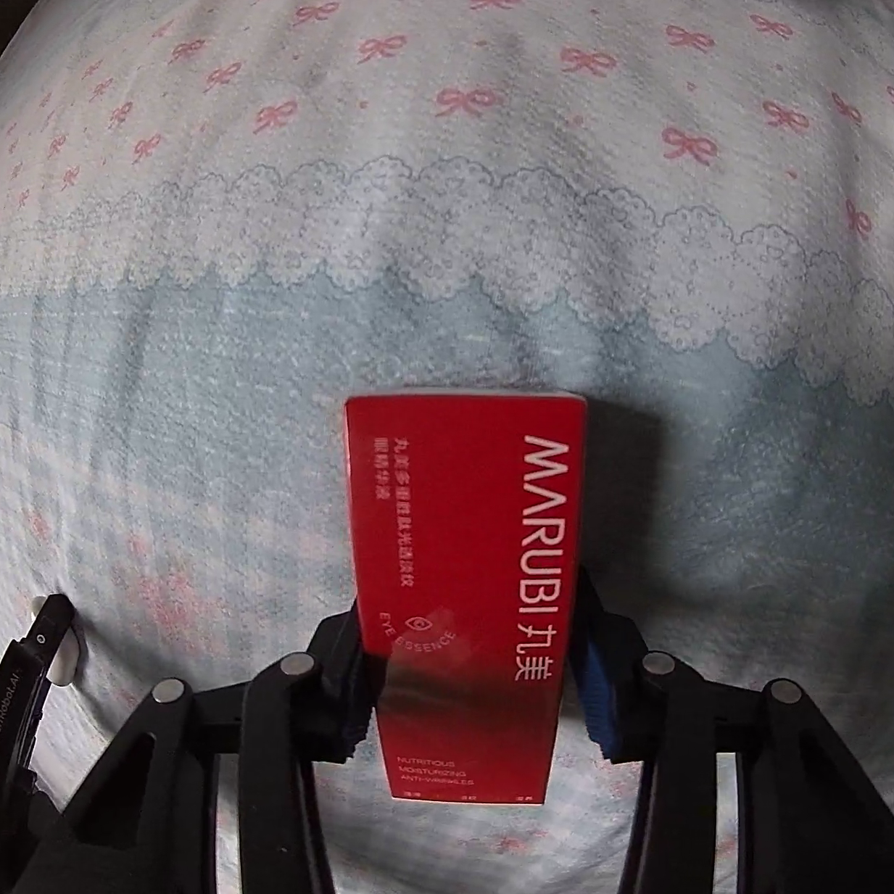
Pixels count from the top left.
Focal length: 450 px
Input: The red box width?
Output: About 0.040 metres.
Input: Tell me the distance from the camera to the red box.
Output: About 0.074 metres.
